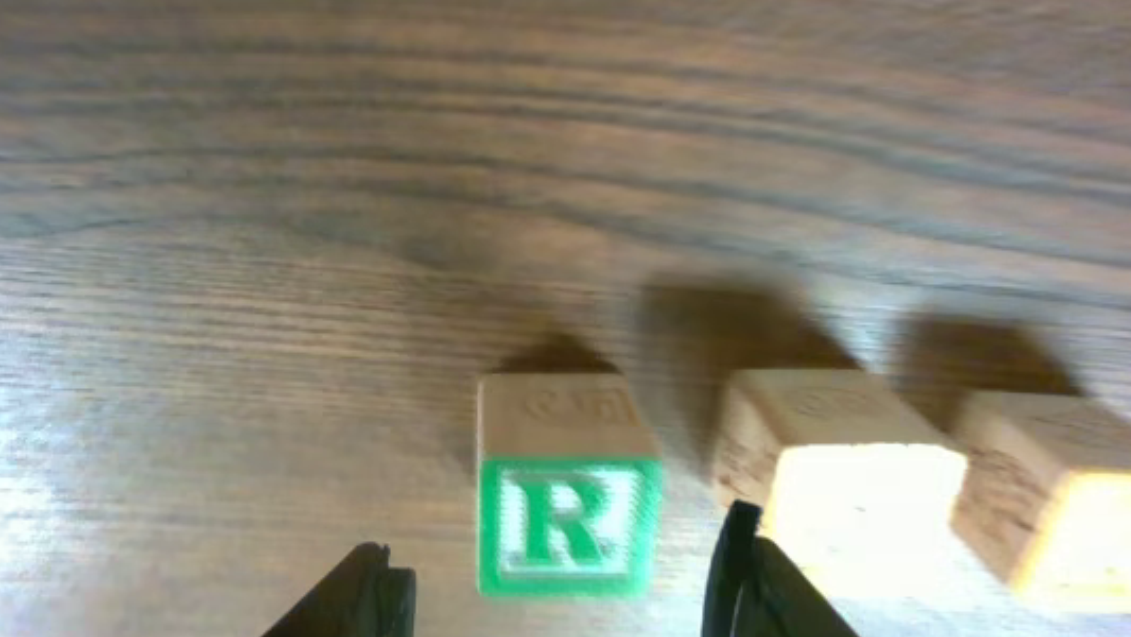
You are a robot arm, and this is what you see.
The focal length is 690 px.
In reality, the green-faced cube is 3 centimeters wide.
From the lens, the green-faced cube is about 11 centimeters away.
